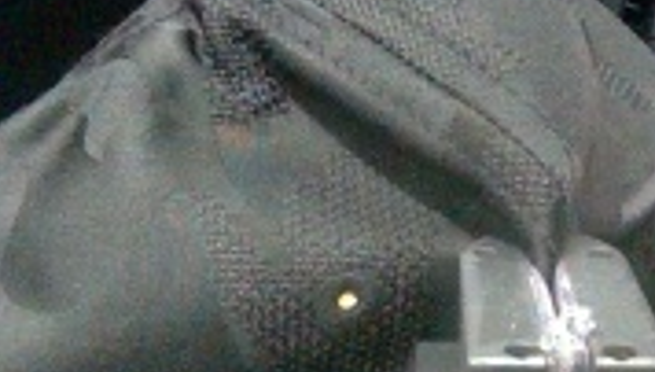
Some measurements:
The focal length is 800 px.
**Depth to point (425, 60), please.
A) 4.5 cm
B) 13.5 cm
C) 7.8 cm**
B)

**What's the as-the-crow-flies distance from point (425, 60) to point (454, 93)? I need it in cm.**
1.0 cm.

**Need depth of point (57, 344) from the camera.
A) 11.3 cm
B) 7.0 cm**
A)

**Give an estimate of the distance between point (57, 344) and point (469, 215).
A) 11.4 cm
B) 6.1 cm
C) 21.4 cm**
B)

